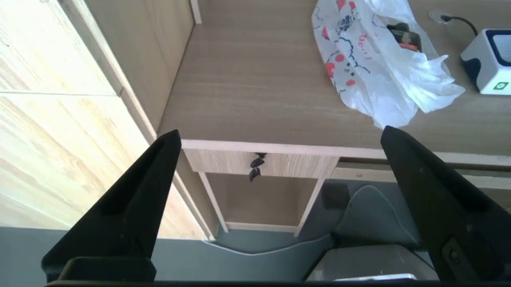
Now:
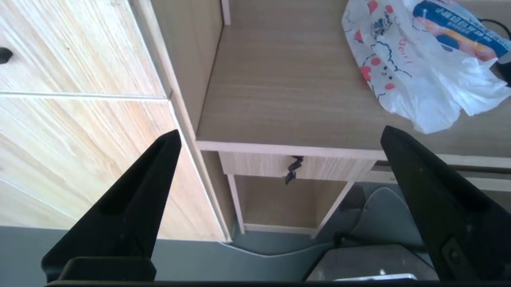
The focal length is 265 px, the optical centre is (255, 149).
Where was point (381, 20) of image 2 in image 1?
[348, 17]
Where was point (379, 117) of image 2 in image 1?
[341, 114]
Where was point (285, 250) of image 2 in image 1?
[268, 248]
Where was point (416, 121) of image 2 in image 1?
[374, 118]
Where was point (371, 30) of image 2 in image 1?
[337, 27]
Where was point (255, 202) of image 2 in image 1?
[237, 200]
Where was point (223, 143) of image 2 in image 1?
[187, 140]
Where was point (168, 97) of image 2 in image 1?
[117, 94]
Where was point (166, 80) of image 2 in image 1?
[114, 78]
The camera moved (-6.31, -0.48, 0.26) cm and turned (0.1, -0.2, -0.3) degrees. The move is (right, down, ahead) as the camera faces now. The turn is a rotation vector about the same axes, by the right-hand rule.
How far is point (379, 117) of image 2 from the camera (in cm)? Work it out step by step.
Match in image 1: (341, 114)
Lens distortion: small
Without the rotation = (341, 114) rotated by (-0.1, 0.2, 0.3) degrees = (342, 115)
Parallax in x = 342 - 379 = -37 px
Pixels from centre = 342 - 255 = 87 px
Depth = (focal length * move right - pixels from centre * move ahead) / parallax = (265 * (-6.31) - 87 * 0.26) / (-37) = (-1672.15 - 22.62) / (-37) = -1694.77 / (-37) = 45.8 cm
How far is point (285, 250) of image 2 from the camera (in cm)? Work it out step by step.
Match in image 1: (268, 248)
Lens distortion: small
Without the rotation = (268, 248) rotated by (-0.1, 0.2, 0.3) degrees = (268, 249)
Parallax in x = 268 - 285 = -17 px
Pixels from centre = 268 - 255 = 13 px
Depth = (focal length * move right - pixels from centre * move ahead) / parallax = (265 * (-6.31) - 13 * 0.26) / (-17) = (-1672.15 - 3.38) / (-17) = -1675.53 / (-17) = 98.6 cm
